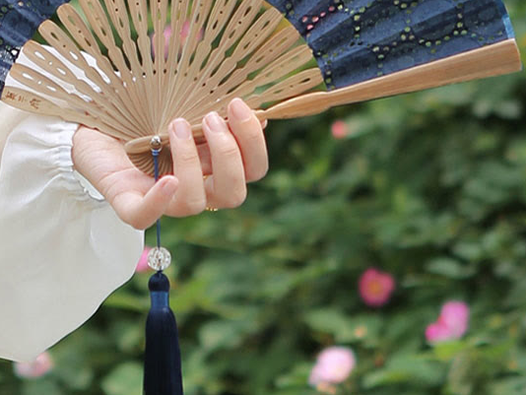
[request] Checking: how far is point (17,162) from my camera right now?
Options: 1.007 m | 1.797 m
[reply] 1.007 m
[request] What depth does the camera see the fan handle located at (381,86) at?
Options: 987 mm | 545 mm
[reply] 987 mm
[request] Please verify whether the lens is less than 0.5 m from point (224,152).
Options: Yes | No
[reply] No
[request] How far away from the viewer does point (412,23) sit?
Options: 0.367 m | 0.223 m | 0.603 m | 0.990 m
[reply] 0.990 m
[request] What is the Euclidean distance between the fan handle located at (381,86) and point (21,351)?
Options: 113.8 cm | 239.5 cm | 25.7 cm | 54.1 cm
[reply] 25.7 cm
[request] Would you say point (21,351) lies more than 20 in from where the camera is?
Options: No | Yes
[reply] Yes
